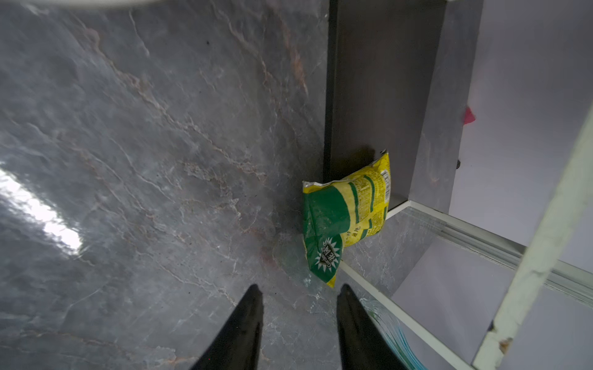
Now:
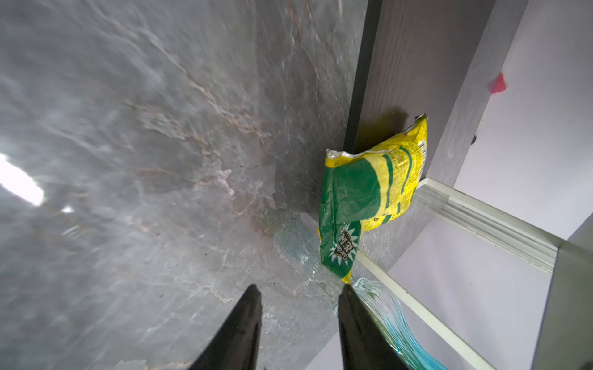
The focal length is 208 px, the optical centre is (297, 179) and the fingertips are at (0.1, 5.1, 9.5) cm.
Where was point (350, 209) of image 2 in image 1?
[324, 223]
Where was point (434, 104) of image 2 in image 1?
[399, 140]
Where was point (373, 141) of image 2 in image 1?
[346, 173]
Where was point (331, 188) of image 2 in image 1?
[309, 208]
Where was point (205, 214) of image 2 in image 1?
[221, 230]
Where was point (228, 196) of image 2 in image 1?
[237, 217]
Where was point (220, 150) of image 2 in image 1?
[231, 186]
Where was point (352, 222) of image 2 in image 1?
[332, 236]
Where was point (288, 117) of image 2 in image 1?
[277, 161]
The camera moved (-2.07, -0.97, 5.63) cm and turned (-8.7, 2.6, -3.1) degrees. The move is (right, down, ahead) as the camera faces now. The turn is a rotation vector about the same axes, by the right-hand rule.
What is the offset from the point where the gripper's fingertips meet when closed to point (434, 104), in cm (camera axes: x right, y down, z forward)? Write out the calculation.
Match in image 1: (399, 140)
Lens distortion: small
Corrected for the turn = (399, 140) rotated by (8.7, -2.6, 3.1) degrees = (394, 113)
Shift in x = 394 - 434 = -40 px
Pixels from centre = 394 - 297 = 97 px
Depth = (focal length * move right - pixels from centre * move ahead) / shift = (208 * (-2.07) - 97 * 5.63) / (-40) = (-430.56 - 546.11) / (-40) = -976.67 / (-40) = 24.4 cm
Right of the camera ≈ 16.1 cm
Down from the camera ≈ -8.3 cm
From the fingertips = (right, down, depth) - fingertips = (16.1, -8.3, 24.4) - (0.1, 5.1, 9.5) = (16.0, -13.4, 14.9) cm
Is that point where the fingertips would close? no
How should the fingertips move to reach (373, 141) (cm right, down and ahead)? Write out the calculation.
Match in image 1: (346, 173)
Lens distortion: small
Corrected for the turn = (346, 173) rotated by (8.7, -2.6, 3.1) degrees = (338, 144)
Shift in x = 338 - 373 = -35 px
Pixels from centre = 338 - 297 = 41 px
Depth = (focal length * move right - pixels from centre * move ahead) / shift = (208 * (-2.07) - 41 * 5.63) / (-35) = (-430.56 - 230.83) / (-35) = -661.39 / (-35) = 18.9 cm
Right of the camera ≈ 6.9 cm
Down from the camera ≈ -3.2 cm
From the fingertips = (right, down, depth) - fingertips = (6.9, -3.2, 18.9) - (0.1, 5.1, 9.5) = (6.8, -8.3, 9.4) cm
Is that point where the fingertips would close? no
